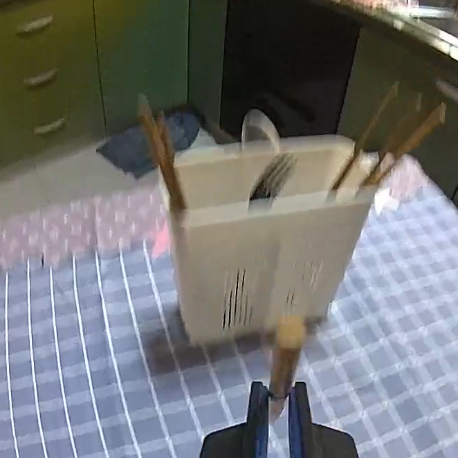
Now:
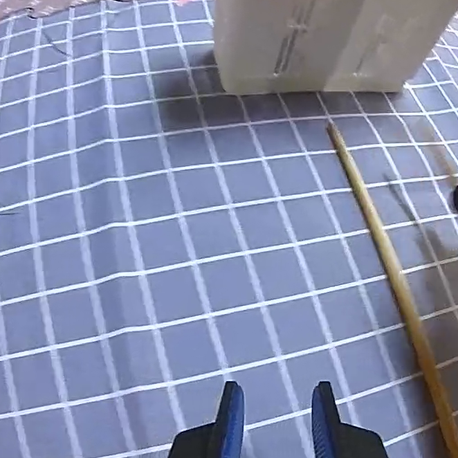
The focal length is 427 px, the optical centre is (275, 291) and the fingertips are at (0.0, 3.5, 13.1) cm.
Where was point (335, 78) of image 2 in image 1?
[271, 319]
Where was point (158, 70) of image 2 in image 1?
[143, 321]
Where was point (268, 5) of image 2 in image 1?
[207, 299]
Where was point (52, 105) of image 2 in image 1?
[71, 351]
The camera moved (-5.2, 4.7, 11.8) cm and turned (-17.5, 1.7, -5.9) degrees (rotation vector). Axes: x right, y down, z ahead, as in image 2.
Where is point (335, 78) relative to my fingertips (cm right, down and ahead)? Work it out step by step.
In image 1: (271, 319)
Lens distortion: too large to triangulate
Depth ≈ 25.1 cm
Right of the camera ≈ 3.9 cm
Down from the camera ≈ -13.9 cm
Offset = (right, down, depth) − fingertips = (3.9, -13.9, 25.1) − (0.0, 3.5, 13.1) = (3.9, -17.4, 12.0) cm
Would the fingertips close on that exact spot? no
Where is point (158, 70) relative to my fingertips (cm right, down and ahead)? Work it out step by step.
In image 1: (143, 321)
Lens distortion: too large to triangulate
Depth ≈ 24.5 cm
Right of the camera ≈ -7.7 cm
Down from the camera ≈ -14.5 cm
Offset = (right, down, depth) − fingertips = (-7.7, -14.5, 24.5) − (0.0, 3.5, 13.1) = (-7.7, -18.0, 11.4) cm
Would the fingertips close on that exact spot? no
